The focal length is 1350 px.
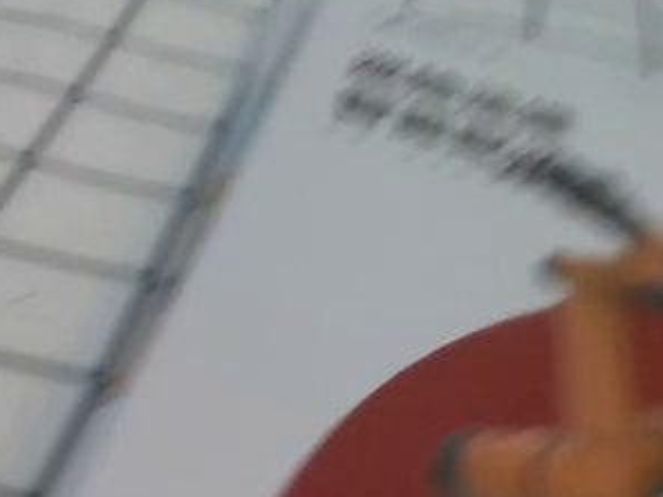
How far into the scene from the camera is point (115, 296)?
1.144 feet

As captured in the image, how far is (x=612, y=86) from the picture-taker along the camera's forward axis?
48.4 centimetres

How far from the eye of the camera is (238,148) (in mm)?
405

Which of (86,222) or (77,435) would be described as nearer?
(77,435)

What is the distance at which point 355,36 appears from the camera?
470 mm

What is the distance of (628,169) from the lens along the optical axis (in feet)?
1.438

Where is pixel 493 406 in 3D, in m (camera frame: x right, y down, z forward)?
(0.040, 0.039, 0.335)

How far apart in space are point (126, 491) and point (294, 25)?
230 mm

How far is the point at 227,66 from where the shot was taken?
0.451 m

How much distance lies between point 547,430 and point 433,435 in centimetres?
3.0

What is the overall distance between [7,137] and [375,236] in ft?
0.366

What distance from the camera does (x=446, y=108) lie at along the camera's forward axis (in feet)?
1.459

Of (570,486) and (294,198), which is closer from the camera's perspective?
(570,486)

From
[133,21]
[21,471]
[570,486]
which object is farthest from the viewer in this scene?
[133,21]

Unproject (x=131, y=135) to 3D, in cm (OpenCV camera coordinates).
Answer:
(-6.0, -3.4, 40.8)

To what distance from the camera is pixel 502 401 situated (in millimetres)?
337

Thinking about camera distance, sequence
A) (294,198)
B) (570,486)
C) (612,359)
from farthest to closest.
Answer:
1. (294,198)
2. (612,359)
3. (570,486)

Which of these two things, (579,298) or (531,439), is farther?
(579,298)

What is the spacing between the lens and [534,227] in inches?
15.77

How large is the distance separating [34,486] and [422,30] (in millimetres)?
249

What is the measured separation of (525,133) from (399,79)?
0.046 m

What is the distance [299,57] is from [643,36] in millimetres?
159

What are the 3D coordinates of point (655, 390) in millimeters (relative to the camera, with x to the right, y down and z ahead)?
(84, 37, 352)
